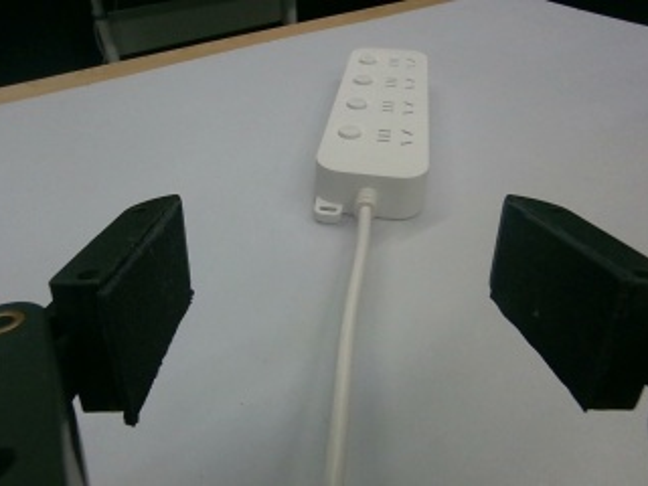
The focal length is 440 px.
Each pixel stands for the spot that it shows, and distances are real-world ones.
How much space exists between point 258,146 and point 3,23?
1845 millimetres

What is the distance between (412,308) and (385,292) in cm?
1.6

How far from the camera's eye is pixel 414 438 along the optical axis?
174 mm

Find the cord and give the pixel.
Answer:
[351,335]

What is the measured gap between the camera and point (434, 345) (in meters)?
0.21

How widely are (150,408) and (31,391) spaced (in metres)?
0.14

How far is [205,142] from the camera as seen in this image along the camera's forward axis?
342 mm

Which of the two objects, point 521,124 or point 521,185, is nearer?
point 521,185

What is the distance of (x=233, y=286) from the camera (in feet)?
0.77

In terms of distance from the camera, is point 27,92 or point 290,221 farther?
point 27,92

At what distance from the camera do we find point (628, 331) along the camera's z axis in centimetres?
7.6

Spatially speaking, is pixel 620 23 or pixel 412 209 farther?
pixel 620 23

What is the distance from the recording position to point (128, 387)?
76 millimetres

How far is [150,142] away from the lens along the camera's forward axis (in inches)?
13.49

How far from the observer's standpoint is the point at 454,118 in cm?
37.0

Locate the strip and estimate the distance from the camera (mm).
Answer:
(377, 130), 293 mm

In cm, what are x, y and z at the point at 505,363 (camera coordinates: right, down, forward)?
(8.1, 5.4, 19.9)

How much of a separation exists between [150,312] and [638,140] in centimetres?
38.8

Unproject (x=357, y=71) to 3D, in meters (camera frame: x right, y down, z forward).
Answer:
(0.027, -0.142, 0.366)
